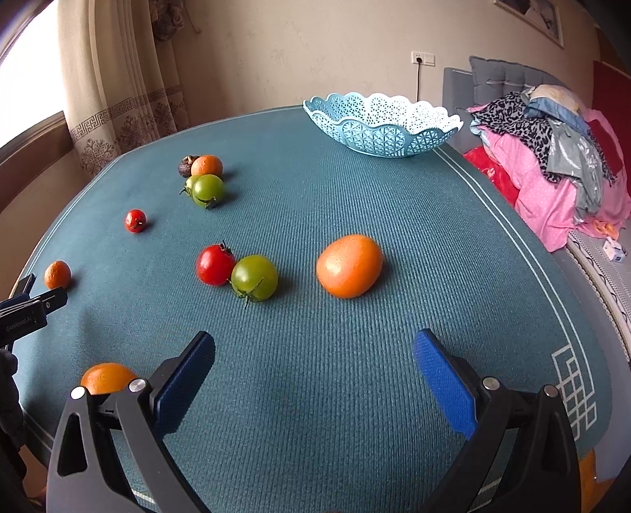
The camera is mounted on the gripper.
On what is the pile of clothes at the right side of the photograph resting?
The pile of clothes is resting on a grey bed or sofa.
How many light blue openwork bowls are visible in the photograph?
One bowl
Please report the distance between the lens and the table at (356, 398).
4.3 in.
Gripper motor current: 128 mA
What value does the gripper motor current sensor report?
128 mA
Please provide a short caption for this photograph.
A robotic gripper faces a table scattered with tomatoes and orange fruits in a domestic room.
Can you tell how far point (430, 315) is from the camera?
5.3 in.
